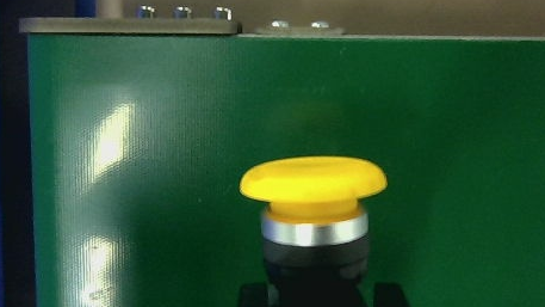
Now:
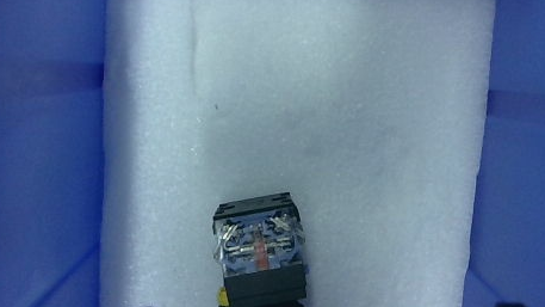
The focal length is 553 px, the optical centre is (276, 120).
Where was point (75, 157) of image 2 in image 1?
out of view
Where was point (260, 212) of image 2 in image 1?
out of view
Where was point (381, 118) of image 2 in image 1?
out of view
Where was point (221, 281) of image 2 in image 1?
out of view
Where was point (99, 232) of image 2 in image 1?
out of view
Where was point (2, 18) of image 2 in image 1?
out of view
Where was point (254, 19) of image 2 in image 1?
out of view
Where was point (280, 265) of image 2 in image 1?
out of view
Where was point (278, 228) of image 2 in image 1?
out of view
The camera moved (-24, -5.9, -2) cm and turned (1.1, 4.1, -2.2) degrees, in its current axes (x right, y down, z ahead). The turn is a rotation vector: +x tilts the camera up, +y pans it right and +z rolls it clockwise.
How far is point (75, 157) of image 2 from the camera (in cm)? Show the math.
Same point in image 1: out of view, so can't triangulate
Depth by eye ≈ 21.6 cm
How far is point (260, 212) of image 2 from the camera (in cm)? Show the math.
Same point in image 1: out of view, so can't triangulate
Depth by eye ≈ 21.6 cm
